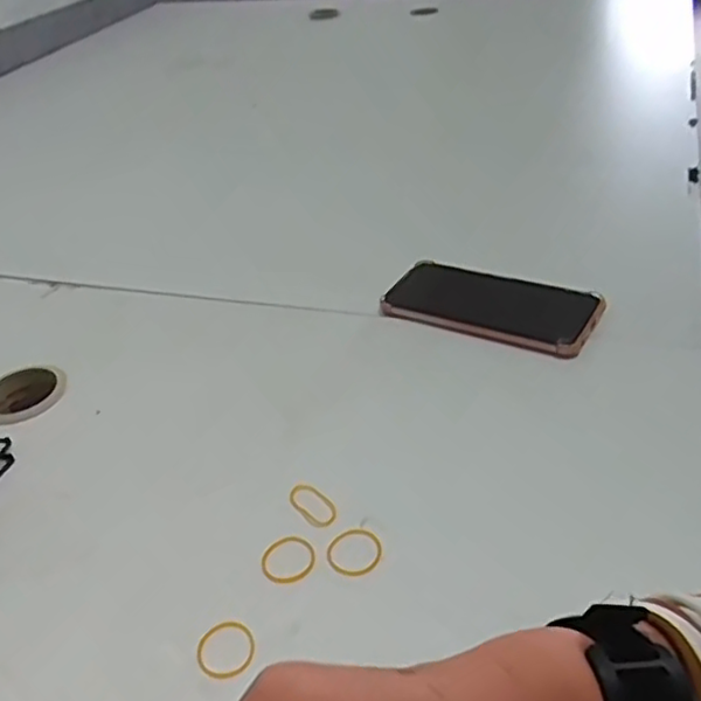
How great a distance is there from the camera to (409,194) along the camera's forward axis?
1526mm

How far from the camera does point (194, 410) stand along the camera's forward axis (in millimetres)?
521

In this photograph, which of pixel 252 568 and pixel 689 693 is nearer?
pixel 689 693

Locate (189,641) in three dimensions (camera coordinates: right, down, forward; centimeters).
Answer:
(-8.3, 15.0, 37.5)

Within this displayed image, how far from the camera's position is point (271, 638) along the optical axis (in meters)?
0.373

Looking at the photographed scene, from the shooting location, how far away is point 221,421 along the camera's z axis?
0.508 metres

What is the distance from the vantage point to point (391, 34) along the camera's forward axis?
62.95 inches

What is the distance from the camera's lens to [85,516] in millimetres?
459

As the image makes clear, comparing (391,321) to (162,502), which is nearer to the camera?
(162,502)

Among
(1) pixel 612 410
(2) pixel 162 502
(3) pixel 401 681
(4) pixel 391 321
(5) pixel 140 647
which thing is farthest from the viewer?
(4) pixel 391 321

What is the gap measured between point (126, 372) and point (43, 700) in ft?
0.869

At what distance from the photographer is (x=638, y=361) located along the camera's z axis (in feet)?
1.688

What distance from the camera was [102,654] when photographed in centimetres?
37.8

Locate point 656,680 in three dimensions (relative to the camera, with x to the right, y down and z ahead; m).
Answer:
(0.106, 0.115, 0.253)

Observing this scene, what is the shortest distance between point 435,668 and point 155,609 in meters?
0.210

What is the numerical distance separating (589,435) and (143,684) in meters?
0.336

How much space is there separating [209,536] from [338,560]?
0.273 ft

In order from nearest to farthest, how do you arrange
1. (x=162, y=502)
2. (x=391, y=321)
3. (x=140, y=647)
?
(x=140, y=647) < (x=162, y=502) < (x=391, y=321)

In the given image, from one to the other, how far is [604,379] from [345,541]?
0.228 m

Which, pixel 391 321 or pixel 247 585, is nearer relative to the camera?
pixel 247 585

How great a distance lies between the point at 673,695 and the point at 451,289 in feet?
1.262

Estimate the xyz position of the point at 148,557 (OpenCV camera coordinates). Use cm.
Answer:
(-11.7, 12.1, 42.4)

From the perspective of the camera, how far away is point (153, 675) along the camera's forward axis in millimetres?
363
